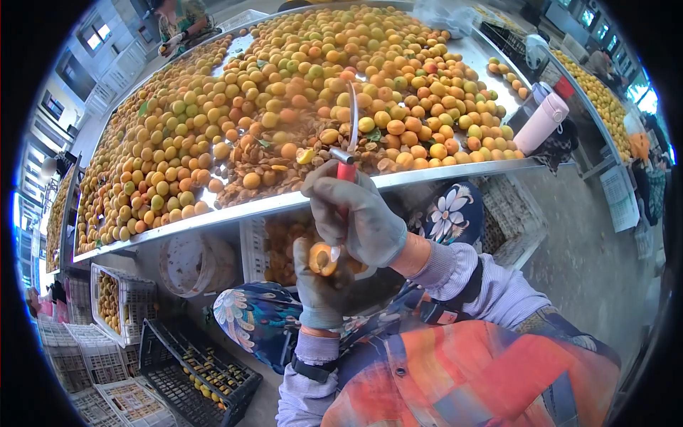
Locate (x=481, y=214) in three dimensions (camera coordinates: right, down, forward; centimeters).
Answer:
(26.4, -1.2, 37.2)

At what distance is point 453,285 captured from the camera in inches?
9.24

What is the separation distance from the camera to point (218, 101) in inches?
18.41

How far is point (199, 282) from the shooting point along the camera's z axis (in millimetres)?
578

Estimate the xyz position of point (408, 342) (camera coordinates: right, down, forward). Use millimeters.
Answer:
(77, 154, 238)

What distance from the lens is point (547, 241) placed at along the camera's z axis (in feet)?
2.530

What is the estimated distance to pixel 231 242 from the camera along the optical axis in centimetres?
70.8

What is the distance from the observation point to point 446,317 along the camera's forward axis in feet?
0.829

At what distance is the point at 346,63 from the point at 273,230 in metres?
0.566

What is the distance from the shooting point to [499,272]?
23.4 cm

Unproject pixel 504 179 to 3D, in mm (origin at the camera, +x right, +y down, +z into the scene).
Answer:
(576, -150, 641)

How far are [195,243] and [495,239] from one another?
1314mm

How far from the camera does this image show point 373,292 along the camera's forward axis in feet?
2.493

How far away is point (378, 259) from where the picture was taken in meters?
0.223
